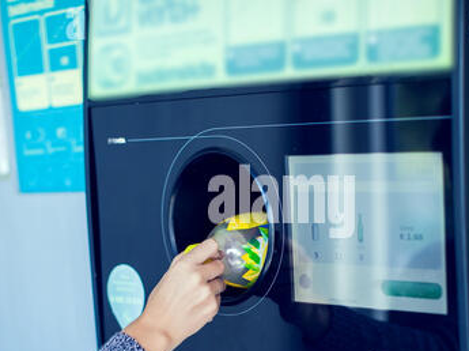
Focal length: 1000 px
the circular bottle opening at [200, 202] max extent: 16.3 cm.
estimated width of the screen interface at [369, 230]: 20.3 cm.
